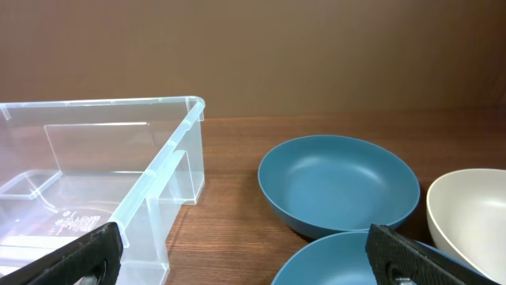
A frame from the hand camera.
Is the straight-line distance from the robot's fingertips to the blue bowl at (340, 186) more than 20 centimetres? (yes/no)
Yes

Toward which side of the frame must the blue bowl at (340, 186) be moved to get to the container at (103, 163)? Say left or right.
Left

